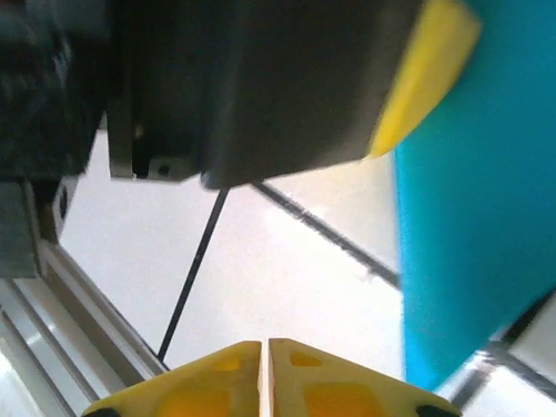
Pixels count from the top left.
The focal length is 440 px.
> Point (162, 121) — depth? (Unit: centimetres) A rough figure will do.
9 cm
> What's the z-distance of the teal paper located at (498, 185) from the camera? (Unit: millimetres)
111 mm
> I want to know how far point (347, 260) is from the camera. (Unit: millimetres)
138 mm
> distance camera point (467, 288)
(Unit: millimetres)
118 mm
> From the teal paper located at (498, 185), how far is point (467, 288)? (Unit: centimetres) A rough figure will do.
3 cm
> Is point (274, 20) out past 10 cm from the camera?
no
